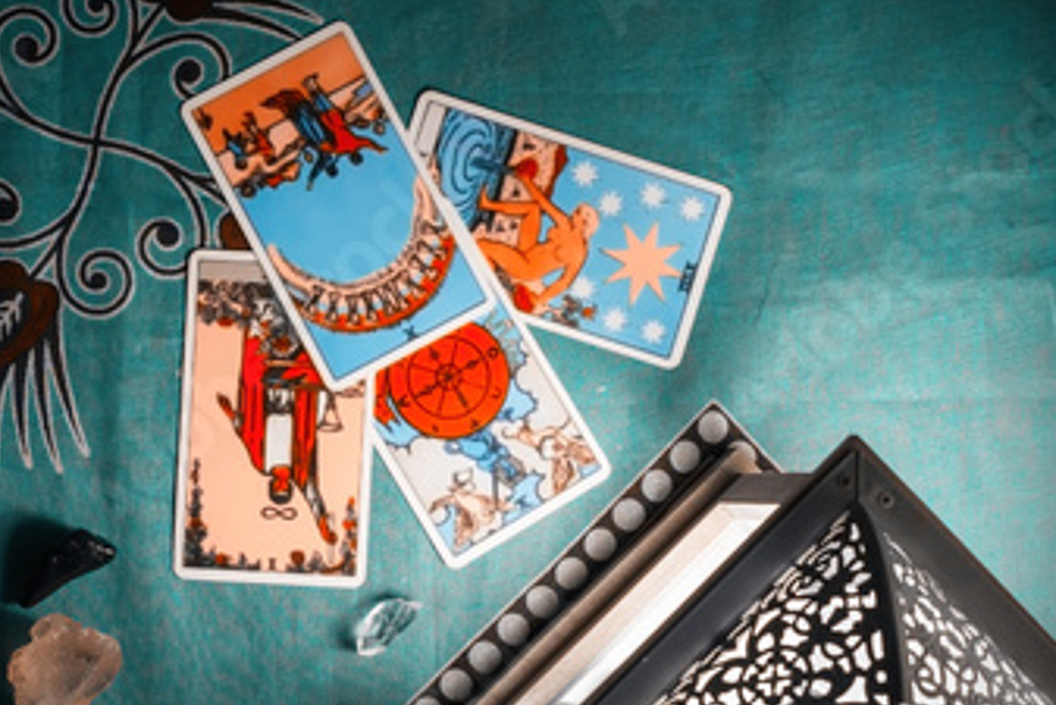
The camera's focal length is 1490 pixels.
**Question:** What would a ruler say the tarot card with sun symbol at pixel (x=578, y=227) is, lengthwise in millimeters?
**Answer:** about 127 millimeters

**Question:** What's the biggest dimension of the tarot card at pixel (x=339, y=208) in millimeters?
**Answer:** about 120 millimeters

**Question:** Width of the tarot card at pixel (x=339, y=208) please. Measure in millimeters.
**Answer:** about 69 millimeters

